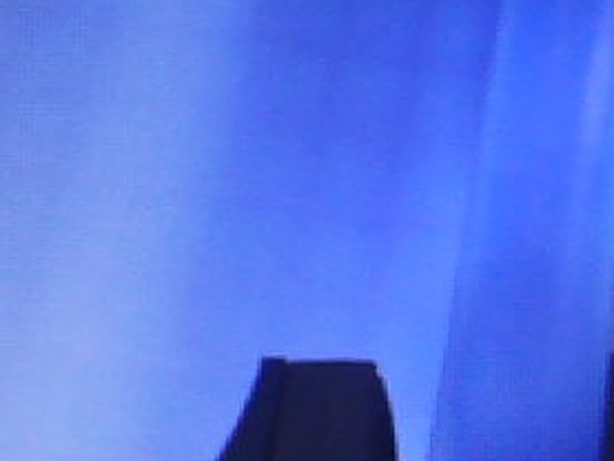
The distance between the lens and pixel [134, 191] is 27.9 cm.
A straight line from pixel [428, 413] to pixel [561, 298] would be 16.4 cm long.
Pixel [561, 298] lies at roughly 10.4 cm from the camera.
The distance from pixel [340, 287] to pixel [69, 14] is 10.1 cm.
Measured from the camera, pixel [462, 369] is 10.2 cm away.
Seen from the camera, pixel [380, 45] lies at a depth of 28.8 cm.
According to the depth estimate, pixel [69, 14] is 29.3 cm from the camera.
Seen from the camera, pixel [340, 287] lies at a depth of 27.0 cm.
